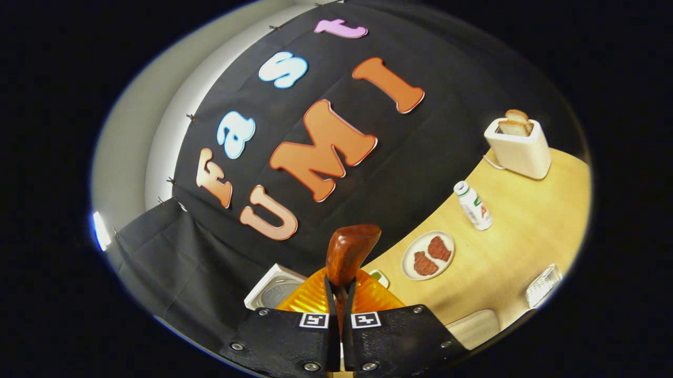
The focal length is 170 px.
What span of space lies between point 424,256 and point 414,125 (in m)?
0.56

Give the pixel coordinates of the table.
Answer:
[521,235]

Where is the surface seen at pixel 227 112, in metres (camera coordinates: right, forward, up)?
(-0.561, 0.622, 0.465)

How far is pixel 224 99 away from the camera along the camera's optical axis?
591 mm

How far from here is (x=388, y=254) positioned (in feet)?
2.32

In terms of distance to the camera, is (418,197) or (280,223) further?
(280,223)

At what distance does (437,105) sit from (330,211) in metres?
0.71

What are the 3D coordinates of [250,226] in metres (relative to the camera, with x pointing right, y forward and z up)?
(-0.510, 0.864, -0.224)

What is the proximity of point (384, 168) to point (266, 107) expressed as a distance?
0.59 metres

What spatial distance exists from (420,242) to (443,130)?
0.53 meters

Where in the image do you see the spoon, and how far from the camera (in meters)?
(349,252), 0.085 meters

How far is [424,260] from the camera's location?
0.48 meters

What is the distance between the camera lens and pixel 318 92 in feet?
1.82

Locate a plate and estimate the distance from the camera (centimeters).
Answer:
(429,255), 48.1 centimeters

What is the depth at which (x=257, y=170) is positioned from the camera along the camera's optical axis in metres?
0.71

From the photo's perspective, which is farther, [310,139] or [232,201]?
[232,201]

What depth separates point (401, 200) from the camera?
27.40 inches

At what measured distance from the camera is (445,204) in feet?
2.00

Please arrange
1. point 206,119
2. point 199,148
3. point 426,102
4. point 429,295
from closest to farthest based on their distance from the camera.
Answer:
point 429,295 → point 426,102 → point 206,119 → point 199,148

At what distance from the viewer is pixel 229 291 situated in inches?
24.82
